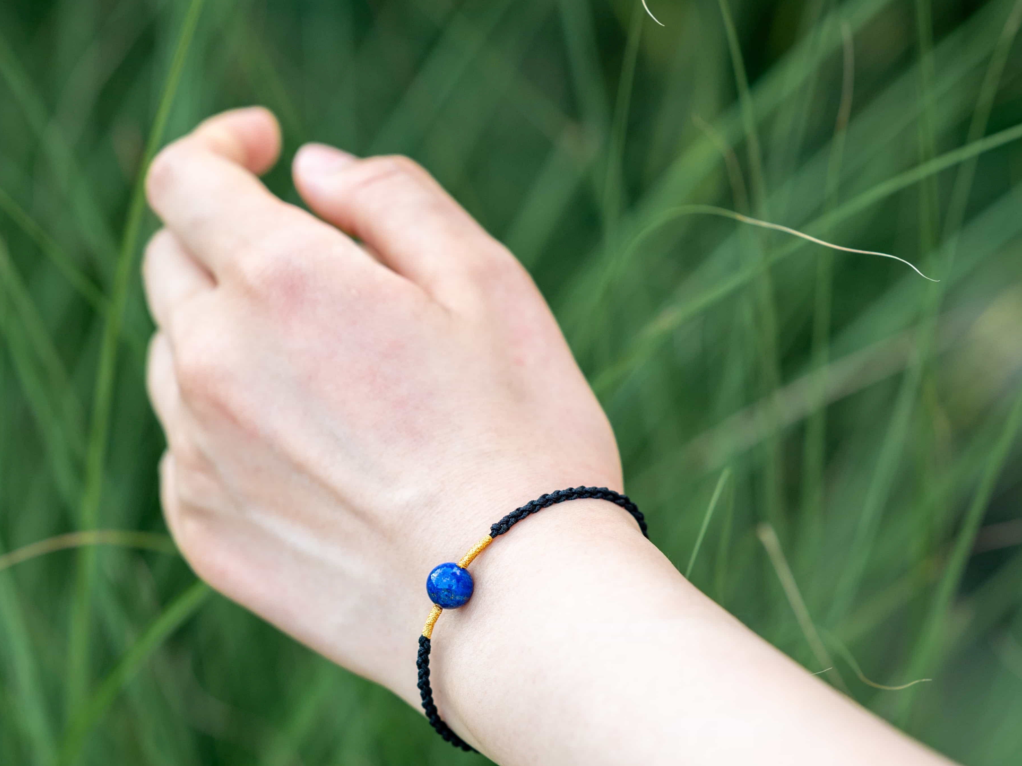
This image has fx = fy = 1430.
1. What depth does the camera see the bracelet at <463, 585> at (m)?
0.28
